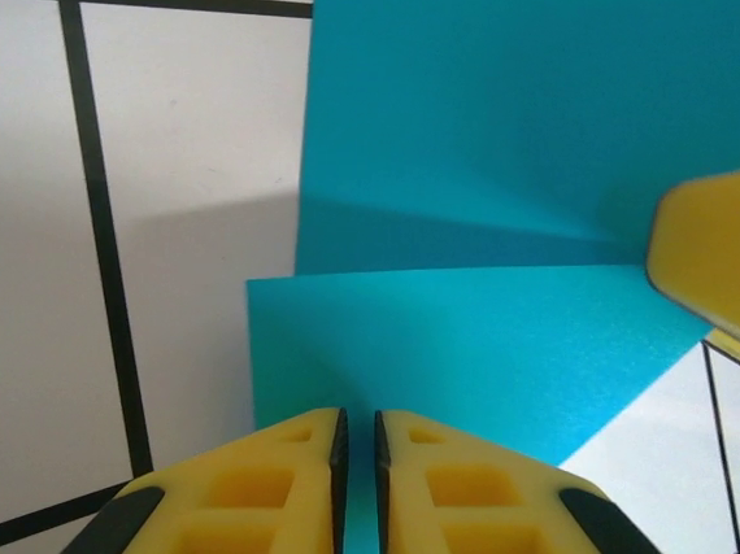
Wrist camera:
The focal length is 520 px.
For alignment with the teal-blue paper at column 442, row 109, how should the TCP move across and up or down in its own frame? 2.1 centimeters to the right, 4.4 centimeters up.
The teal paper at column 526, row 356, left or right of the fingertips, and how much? 3.7 centimeters to the right.
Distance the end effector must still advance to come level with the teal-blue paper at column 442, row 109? Around 6.8 centimeters.
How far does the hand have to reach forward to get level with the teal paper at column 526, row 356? Around 2.4 centimeters.
